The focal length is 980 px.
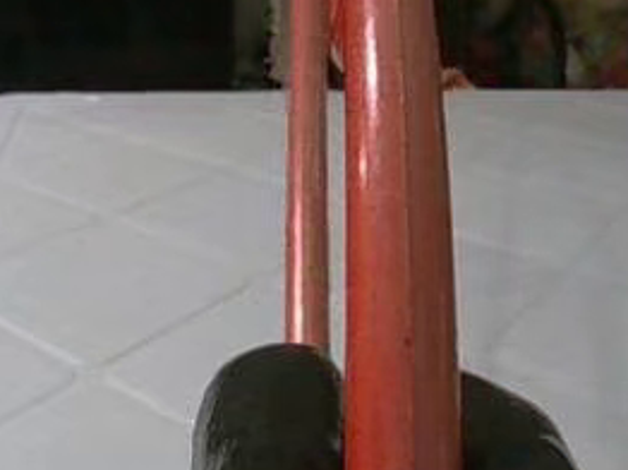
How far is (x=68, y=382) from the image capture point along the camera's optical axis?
0.352 metres

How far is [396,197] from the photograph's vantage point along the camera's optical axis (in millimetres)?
77

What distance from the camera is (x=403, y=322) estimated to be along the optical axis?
7.2cm

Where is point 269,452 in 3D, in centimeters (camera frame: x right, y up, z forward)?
(-0.3, -1.6, 7.0)

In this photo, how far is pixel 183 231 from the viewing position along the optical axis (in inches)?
20.06

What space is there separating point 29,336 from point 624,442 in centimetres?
22.7

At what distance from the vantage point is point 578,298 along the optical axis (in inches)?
17.49

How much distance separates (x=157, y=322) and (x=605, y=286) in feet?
0.681

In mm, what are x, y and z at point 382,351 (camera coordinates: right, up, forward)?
(5, -8, 71)

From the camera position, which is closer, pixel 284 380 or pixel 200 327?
pixel 284 380

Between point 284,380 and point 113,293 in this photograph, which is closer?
point 284,380

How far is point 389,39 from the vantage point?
0.086 m

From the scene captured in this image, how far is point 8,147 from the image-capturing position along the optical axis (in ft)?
2.147

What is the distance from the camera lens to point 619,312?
1.417 feet

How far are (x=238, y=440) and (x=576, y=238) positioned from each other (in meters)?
0.467

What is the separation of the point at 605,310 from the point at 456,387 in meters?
0.382

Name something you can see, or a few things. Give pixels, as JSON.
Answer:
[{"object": "hanger", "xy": [396, 368]}]
